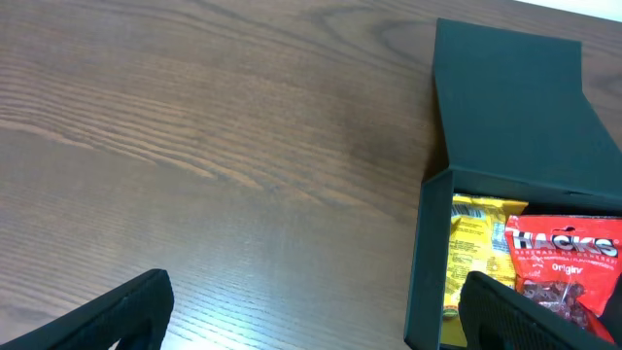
> Give me the range from the camera to the point at (192, 265). Roughly is fine.
14 inches
> Looking at this photo, is the point at (137, 31) or the point at (102, 323) farther from where the picture was taken?
The point at (137, 31)
> What depth would a depth sensor at the camera report for the point at (401, 262)? Roughly is fine.
14 inches
> Find the depth of the point at (198, 183). Roughly is fine.
15 inches
